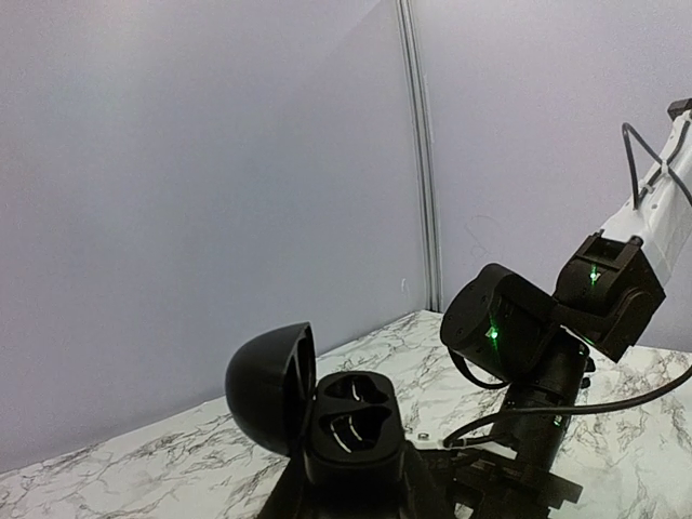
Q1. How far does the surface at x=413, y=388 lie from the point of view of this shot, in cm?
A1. 57.4 centimetres

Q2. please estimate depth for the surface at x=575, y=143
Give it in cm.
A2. 62.9 centimetres

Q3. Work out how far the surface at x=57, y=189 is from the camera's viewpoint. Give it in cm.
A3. 41.3 centimetres

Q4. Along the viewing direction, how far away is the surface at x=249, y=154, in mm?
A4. 623 millimetres

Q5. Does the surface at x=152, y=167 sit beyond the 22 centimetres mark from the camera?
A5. yep

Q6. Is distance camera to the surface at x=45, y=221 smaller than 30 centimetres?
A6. nope

